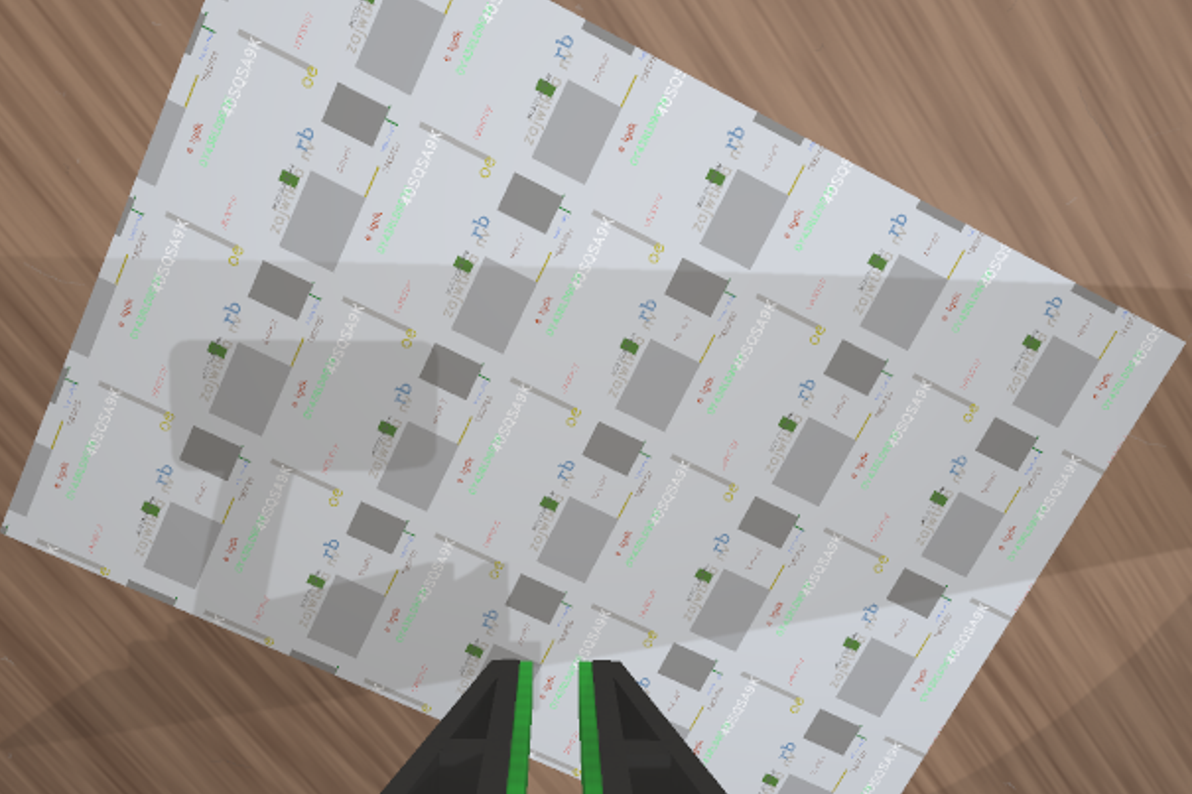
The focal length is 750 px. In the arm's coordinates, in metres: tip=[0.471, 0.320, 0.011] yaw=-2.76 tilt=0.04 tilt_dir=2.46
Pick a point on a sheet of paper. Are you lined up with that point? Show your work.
Sheet of paper: at (566, 383)
Going straight down, the gripper lands at: (550, 493)
Offset right in the picture ≈ 0.004 m
Offset up in the picture ≈ 0.034 m
Picture right, in the arm's axes = (cos(yaw), sin(yaw)) = (cos(-2.76), sin(-2.76)) = (-0.928, -0.372)
Picture up, in the arm's axes = (-sin(yaw), cos(yaw)) = (0.372, -0.928)
Move = offset right * picture right + offset up * picture up = 0.004 * (-0.928, -0.372) + 0.034 * (0.372, -0.928) = (0.009, -0.033) m
Goal = tip + move = (0.471, 0.320) + (0.009, -0.033) = (0.480, 0.287) m
Distance to move = sqrt(0.009^2 + (-0.033)^2) = 0.034 m
Lined up (within 0.02 m)? 0.034 >= 0.02, so no
